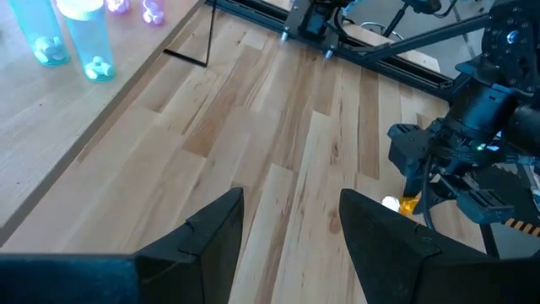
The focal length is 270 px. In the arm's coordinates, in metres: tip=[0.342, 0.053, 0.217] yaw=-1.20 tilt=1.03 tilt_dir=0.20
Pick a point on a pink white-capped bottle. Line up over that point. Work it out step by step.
Pink white-capped bottle: pixel (154, 21)
Where the gripper would land: (224, 302)
Offset right in the image ≈ -0.116 m
Offset up in the image ≈ 0.229 m
Image right, in the arm's axes = (cos(yaw), sin(yaw)) = (cos(-1.20), sin(-1.20)) = (0.362, -0.932)
Image up, in the arm's axes = (-sin(yaw), cos(yaw)) = (0.932, 0.362)
Move = offset right · image right + offset up · image up = -0.116 · (0.362, -0.932) + 0.229 · (0.932, 0.362) = (0.171, 0.191) m
Target = tip + move = (0.342, 0.053) + (0.171, 0.191) = (0.513, 0.244) m
Distance to move = √(0.171² + 0.191²) = 0.256 m
Already lined up (within 0.02 m)? 0.256 ≥ 0.02, so no
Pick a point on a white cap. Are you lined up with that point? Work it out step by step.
White cap: pixel (87, 12)
Where the gripper would land: (224, 302)
Offset right in the image ≈ -0.131 m
Offset up in the image ≈ 0.134 m
Image right, in the arm's axes = (cos(yaw), sin(yaw)) = (cos(-1.20), sin(-1.20)) = (0.362, -0.932)
Image up, in the arm's axes = (-sin(yaw), cos(yaw)) = (0.932, 0.362)
Move = offset right · image right + offset up · image up = -0.131 · (0.362, -0.932) + 0.134 · (0.932, 0.362) = (0.077, 0.171) m
Target = tip + move = (0.342, 0.053) + (0.077, 0.171) = (0.419, 0.224) m
Distance to move = √(0.077² + 0.171²) = 0.188 m
Lined up (within 0.02 m)? 0.188 ≥ 0.02, so no
